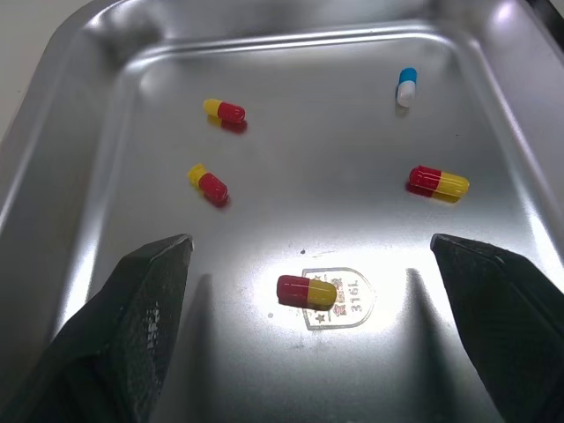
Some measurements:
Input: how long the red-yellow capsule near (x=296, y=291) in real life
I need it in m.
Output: 0.019 m
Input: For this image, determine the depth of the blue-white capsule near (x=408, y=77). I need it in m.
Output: 0.149 m
